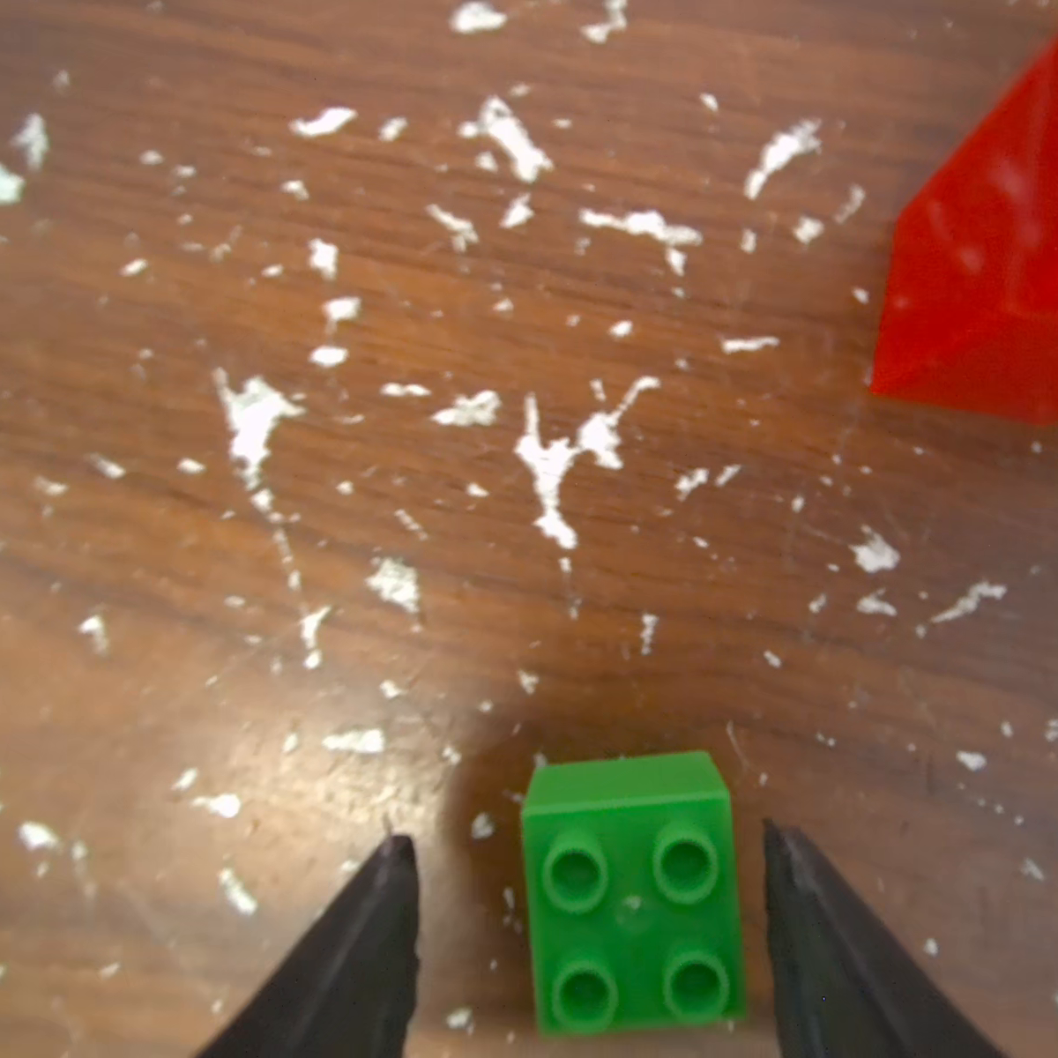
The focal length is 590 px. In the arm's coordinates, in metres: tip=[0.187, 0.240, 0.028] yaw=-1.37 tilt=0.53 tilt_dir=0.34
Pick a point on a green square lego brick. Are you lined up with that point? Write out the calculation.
Green square lego brick: at (631, 890)
Going straight down, the gripper lands at: (580, 872)
Error right in the image ≈ 0.008 m
Error up in the image ≈ 0.000 m
Image right, in the arm's axes = (cos(yaw), sin(yaw)) = (cos(-1.37), sin(-1.37)) = (0.199, -0.980)
Image up, in the arm's axes = (-sin(yaw), cos(yaw)) = (0.980, 0.199)
Move = error right * image right + error up * image up = 0.008 * (0.199, -0.980) + 0.000 * (0.980, 0.199) = (0.002, -0.008) m
Goal = tip + move = (0.187, 0.240) + (0.002, -0.008) = (0.189, 0.232) m
Distance to move = sqrt(0.002^2 + (-0.008)^2) = 0.008 m
Lined up (within 0.02 m)? 0.008 < 0.02, so yes
